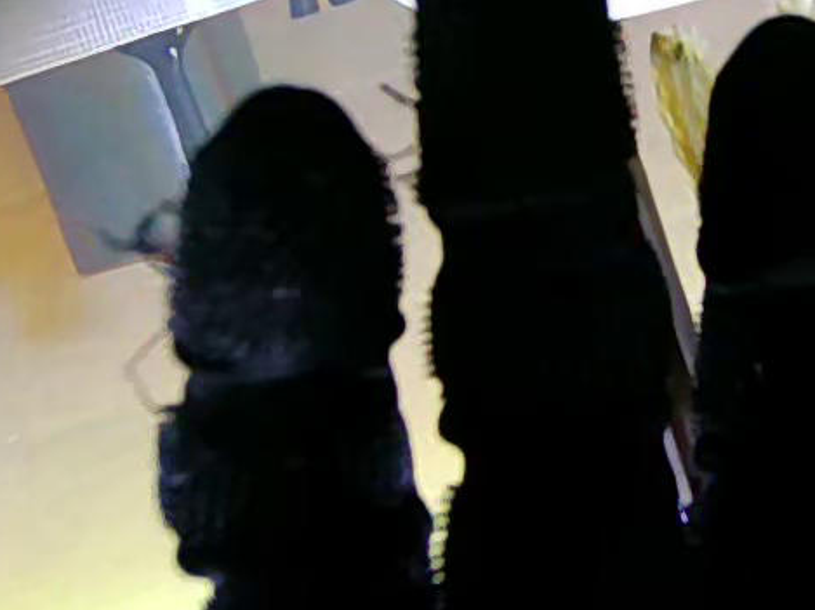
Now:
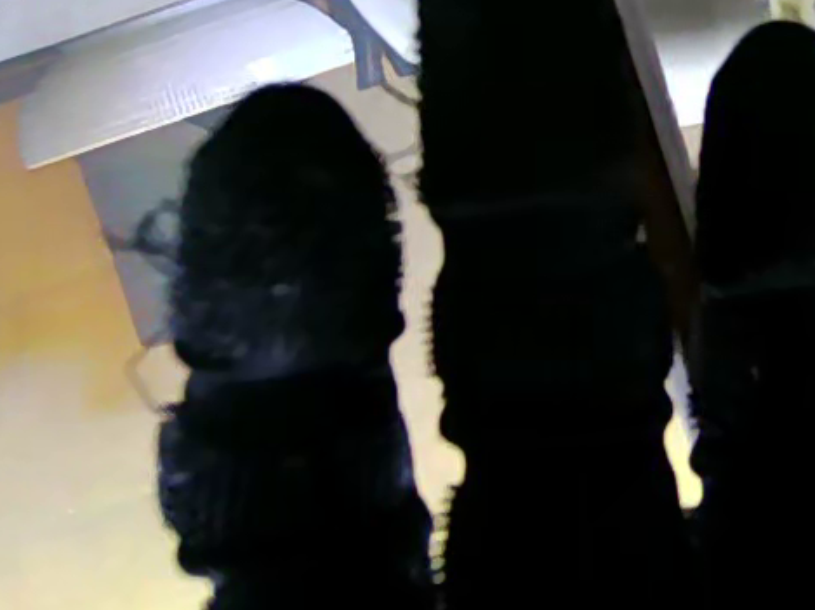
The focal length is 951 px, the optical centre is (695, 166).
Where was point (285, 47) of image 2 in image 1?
out of view
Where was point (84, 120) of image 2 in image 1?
[11, 49]
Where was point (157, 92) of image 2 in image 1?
[86, 21]
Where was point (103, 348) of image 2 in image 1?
[38, 279]
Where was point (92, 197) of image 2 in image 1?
[23, 127]
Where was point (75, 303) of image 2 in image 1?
[9, 234]
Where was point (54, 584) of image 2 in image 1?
out of view
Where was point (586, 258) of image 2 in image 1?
on the gripper
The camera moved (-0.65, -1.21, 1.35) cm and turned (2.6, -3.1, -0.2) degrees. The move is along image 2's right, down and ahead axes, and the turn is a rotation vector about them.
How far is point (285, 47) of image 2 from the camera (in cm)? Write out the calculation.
Same point in image 1: out of view, so can't triangulate
Estimated depth ≈ 42.0 cm
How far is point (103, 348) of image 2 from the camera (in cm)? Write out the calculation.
Same point in image 1: (38, 279)
Lens distortion: small
Corrected for the turn = (38, 279) rotated by (-2.6, 3.1, 0.2) degrees = (107, 316)
Shift in y = 316 - 348 = -32 px
Pixels from centre = 316 - 166 = 150 px
Depth = (focal length * move down - pixels from centre * move ahead) / shift = (951 * (-1.21) - 150 * 1.35) / (-32) = (-1150.71 - 202.5) / (-32) = -1353.21 / (-32) = 42.3 cm
